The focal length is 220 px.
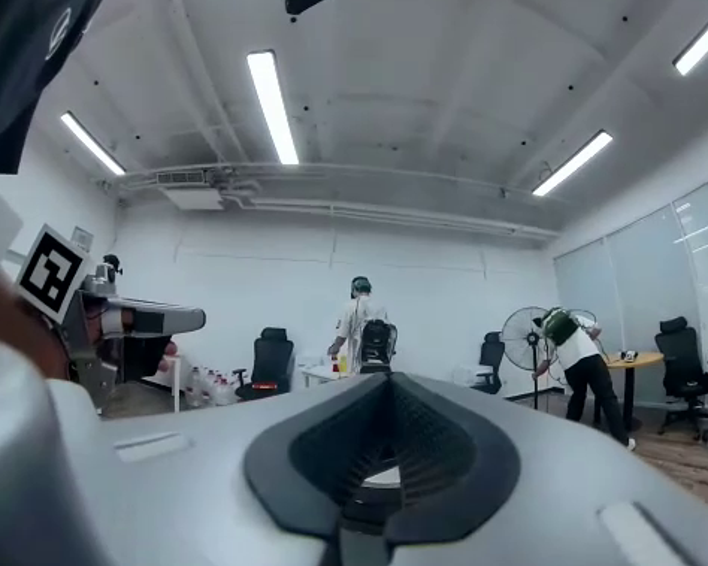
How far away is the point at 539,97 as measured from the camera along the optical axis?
1698 mm

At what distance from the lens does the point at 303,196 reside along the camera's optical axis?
141.53 inches

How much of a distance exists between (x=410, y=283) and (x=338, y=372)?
5.784ft

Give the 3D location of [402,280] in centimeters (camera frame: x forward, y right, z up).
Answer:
(337.8, 73.7, 4.3)

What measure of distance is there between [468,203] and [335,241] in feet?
8.013

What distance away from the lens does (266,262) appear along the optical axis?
3.407 m

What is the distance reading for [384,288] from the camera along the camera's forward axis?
131.45 inches

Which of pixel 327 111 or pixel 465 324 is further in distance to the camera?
pixel 465 324

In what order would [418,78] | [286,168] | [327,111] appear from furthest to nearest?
1. [286,168]
2. [327,111]
3. [418,78]

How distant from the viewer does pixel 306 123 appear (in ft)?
8.941

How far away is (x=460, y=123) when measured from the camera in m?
2.455

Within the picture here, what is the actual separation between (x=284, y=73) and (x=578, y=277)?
5221 millimetres

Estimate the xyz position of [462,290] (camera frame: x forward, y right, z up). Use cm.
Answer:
(334.1, 172.7, -13.6)

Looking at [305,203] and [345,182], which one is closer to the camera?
[305,203]

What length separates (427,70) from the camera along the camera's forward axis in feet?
6.051

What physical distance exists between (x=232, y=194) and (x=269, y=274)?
1316 mm

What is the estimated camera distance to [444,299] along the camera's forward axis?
10.861 ft

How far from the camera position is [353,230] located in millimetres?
3551

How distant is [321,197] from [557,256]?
174.12 inches

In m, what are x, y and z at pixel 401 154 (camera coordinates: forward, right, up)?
(3.197, 0.700, 2.046)

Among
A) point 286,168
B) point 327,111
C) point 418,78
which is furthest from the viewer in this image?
point 286,168

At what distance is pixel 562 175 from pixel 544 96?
43.27 inches

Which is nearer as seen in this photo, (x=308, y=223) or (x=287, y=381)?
(x=287, y=381)
